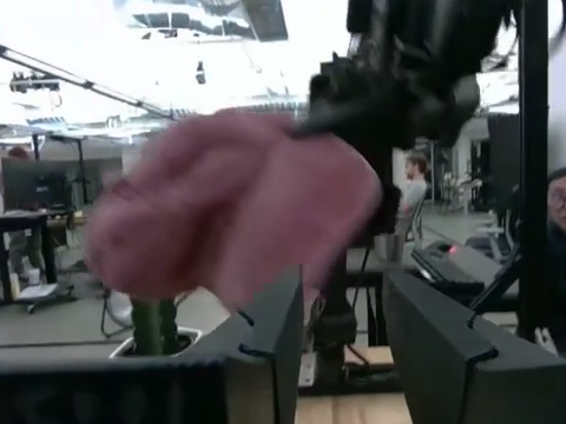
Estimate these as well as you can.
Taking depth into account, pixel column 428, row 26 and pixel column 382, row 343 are 0.86 m apart.
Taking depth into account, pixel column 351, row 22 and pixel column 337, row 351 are 0.56 m apart.
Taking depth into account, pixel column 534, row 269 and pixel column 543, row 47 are 0.35 m apart.
